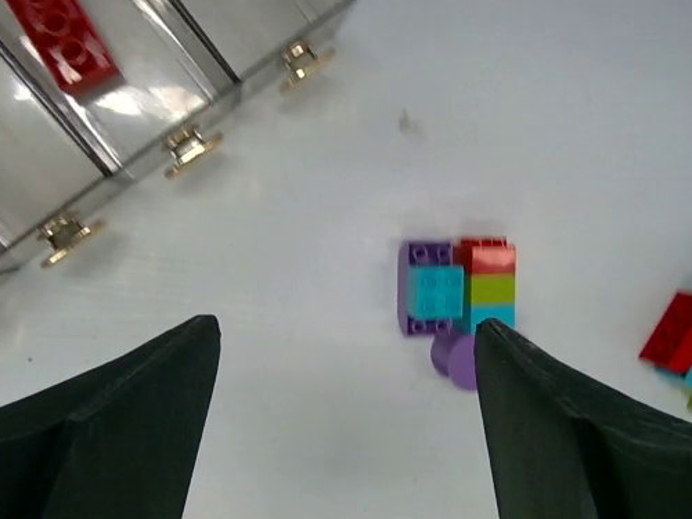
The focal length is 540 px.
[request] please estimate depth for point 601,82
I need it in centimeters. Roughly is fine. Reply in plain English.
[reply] The distance from the camera to point 601,82 is 39 centimeters.
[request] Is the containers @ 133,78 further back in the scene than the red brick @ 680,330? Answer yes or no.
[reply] no
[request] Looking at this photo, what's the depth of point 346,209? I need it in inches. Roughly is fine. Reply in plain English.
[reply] Seen from the camera, point 346,209 lies at a depth of 14 inches.
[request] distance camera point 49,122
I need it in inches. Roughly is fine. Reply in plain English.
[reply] The z-distance from the camera to point 49,122 is 12 inches.
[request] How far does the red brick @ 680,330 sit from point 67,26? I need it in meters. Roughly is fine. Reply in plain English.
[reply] The Euclidean distance from point 67,26 to the red brick @ 680,330 measures 0.45 meters.
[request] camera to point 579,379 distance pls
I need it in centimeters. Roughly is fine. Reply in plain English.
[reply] Looking through the camera, point 579,379 is about 10 centimeters away.
